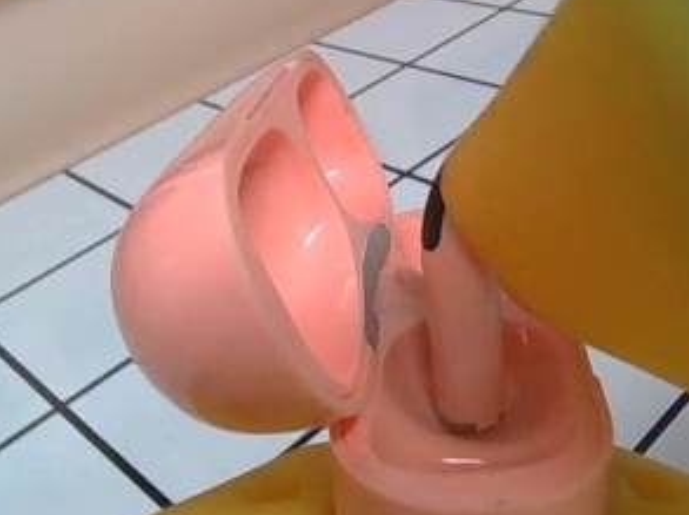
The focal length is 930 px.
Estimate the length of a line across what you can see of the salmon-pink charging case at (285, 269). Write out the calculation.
Real span ≈ 2.1 cm
Edge pixels: (176, 159), (370, 354)
Span in pixels = sqrt((370 - 176)^2 + (354 - 159)^2) = 275 px
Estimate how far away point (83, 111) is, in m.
0.607
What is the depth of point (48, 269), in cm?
46.6
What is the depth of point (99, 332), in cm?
41.2
